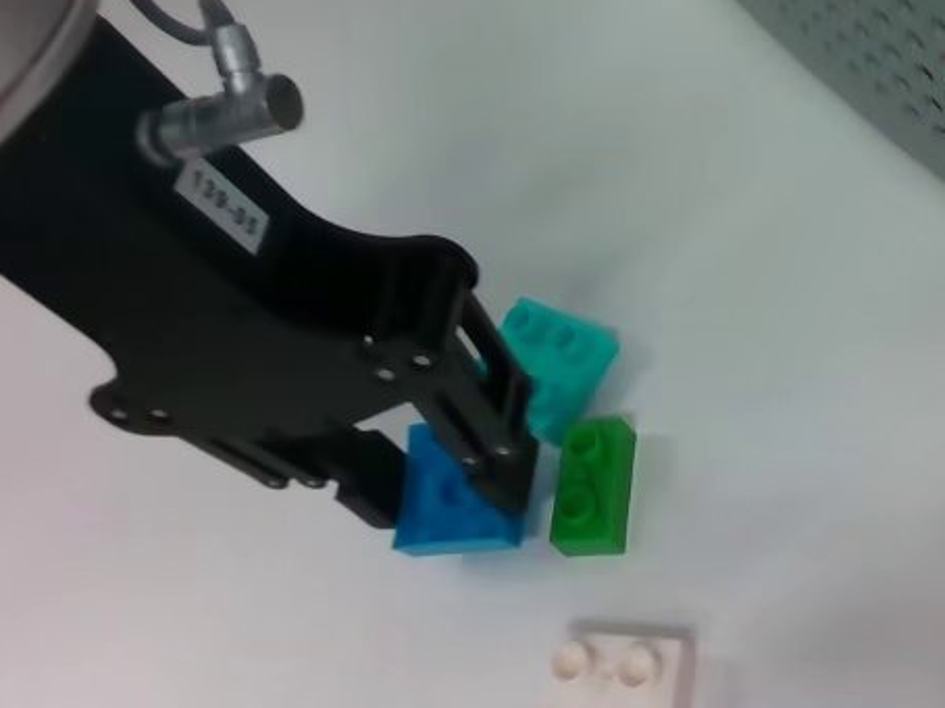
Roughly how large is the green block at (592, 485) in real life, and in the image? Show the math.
True size ≈ 3.2 cm
Edge pixels: (586, 554), (599, 420)
Size in the image = √((599 − 586)² + (554 − 420)²) = 135 px
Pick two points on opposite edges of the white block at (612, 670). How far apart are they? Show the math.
True size ≈ 3.1 cm
Edge pixels: (550, 670), (692, 670)
Size in the image = 692 − 550 = 142 px
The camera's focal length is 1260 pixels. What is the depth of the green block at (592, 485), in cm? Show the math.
Depth = focal length × true size / size in the image = 1260 × 3.2 / 135 = 29.9 cm
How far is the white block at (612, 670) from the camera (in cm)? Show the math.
Depth = focal length × true size / size in the image = 1260 × 3.1 / 142 = 27.5 cm
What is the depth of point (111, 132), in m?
0.20
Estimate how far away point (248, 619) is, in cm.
32.9
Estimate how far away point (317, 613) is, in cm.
32.1
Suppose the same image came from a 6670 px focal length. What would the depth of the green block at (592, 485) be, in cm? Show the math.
Depth = focal length × true size / size in the image = 6670 × 3.2 / 135 = 158.1 cm
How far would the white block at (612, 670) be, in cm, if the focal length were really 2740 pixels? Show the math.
Depth = focal length × true size / size in the image = 2740 × 3.1 / 142 = 59.8 cm
